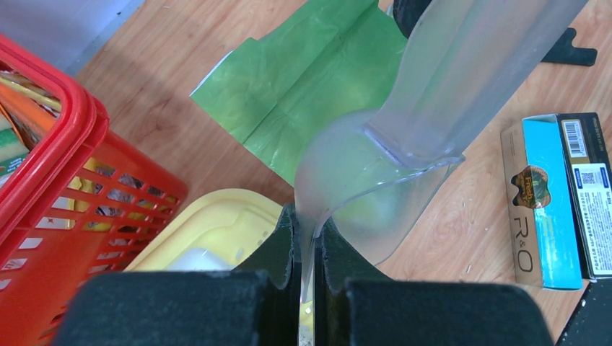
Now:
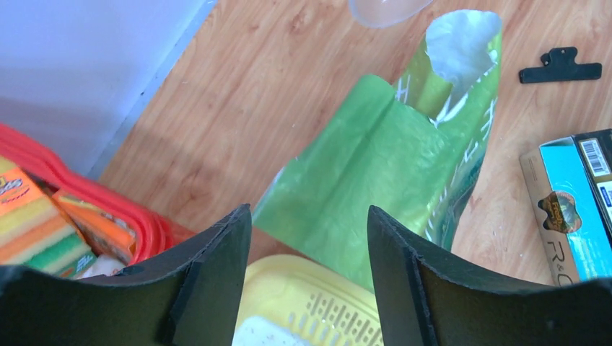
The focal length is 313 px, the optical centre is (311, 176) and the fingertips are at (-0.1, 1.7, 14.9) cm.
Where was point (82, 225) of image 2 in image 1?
[18, 119]
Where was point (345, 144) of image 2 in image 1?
[313, 39]
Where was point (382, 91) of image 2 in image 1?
out of view
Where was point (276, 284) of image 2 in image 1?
[226, 215]
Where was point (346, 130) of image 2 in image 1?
[316, 24]
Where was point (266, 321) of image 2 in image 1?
[209, 256]
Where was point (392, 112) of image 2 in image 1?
[372, 18]
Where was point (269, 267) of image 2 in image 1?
[222, 199]
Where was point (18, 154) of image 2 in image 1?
out of view
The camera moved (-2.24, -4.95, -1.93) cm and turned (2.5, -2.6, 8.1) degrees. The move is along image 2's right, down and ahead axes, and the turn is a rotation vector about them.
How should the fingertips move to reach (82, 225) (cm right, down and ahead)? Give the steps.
In image 1: (18, 119)
Lens distortion: small
Corrected for the turn = (18, 119) rotated by (-2.5, 2.6, -8.1) degrees = (41, 174)
Shift in y = 174 - 225 = -51 px
Pixels from centre = 174 - 176 = -2 px
Depth = (focal length · move down - pixels from centre · move ahead) / shift = (313 · (-4.95) - (-2) · (-1.93)) / (-51) = (-1549.35 - 3.86) / (-51) = -1553.21 / (-51) = 30.5 cm
Right of the camera ≈ -22.7 cm
Down from the camera ≈ 4.9 cm
Offset = (right, down, depth) - fingertips = (-22.7, 4.9, 30.5) - (-0.1, 1.7, 14.9) = (-22.6, 3.2, 15.6) cm
Between the fingers? no
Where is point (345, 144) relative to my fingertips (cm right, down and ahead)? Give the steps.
In image 1: (313, 39)
Lens distortion: small
Corrected for the turn = (313, 39) rotated by (-2.5, 2.6, -8.1) degrees = (309, 55)
Shift in y = 55 - 144 = -89 px
Pixels from centre = 55 - 176 = -121 px
Depth = (focal length · move down - pixels from centre · move ahead) / shift = (313 · (-4.95) - (-121) · (-1.93)) / (-89) = (-1549.35 - 233.53) / (-89) = -1782.88 / (-89) = 20.0 cm
Right of the camera = (x - centre x) · depth / focal length = (345 - 311) · 20.0 / 313 = 2.2 cm
Down from the camera = (y - centre y) · depth / focal length = (144 - 176) · 20.0 / 313 = -2.0 cm
Offset = (right, down, depth) - fingertips = (2.2, -2.0, 20.0) - (-0.1, 1.7, 14.9) = (2.3, -3.7, 5.1) cm
Between the fingers? no
